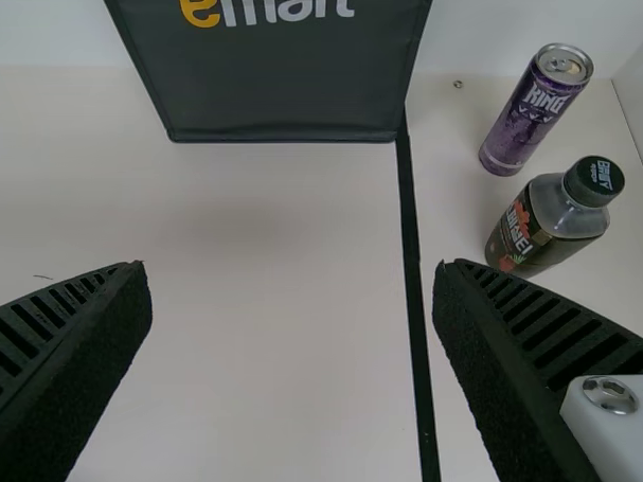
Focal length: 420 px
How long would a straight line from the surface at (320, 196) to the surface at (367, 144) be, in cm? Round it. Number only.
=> 10
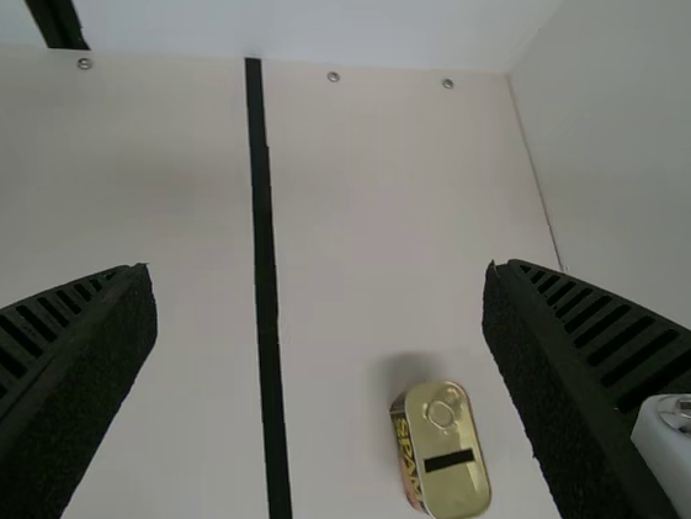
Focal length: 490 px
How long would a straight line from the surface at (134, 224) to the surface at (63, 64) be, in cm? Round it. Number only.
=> 19
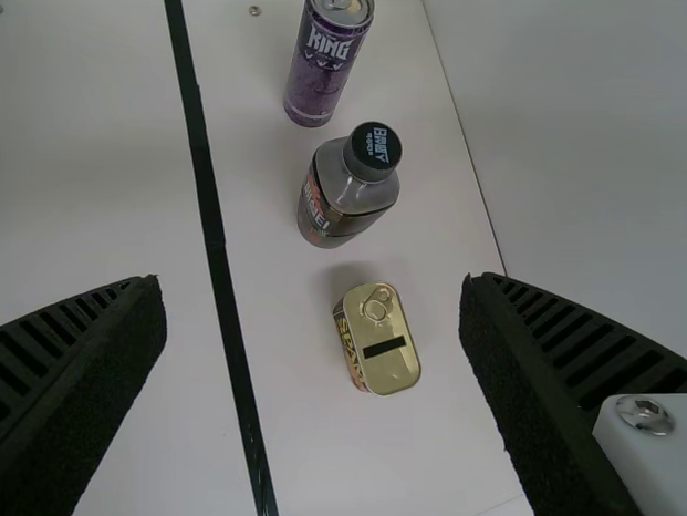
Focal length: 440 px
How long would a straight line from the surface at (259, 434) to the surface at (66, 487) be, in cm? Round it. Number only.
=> 34
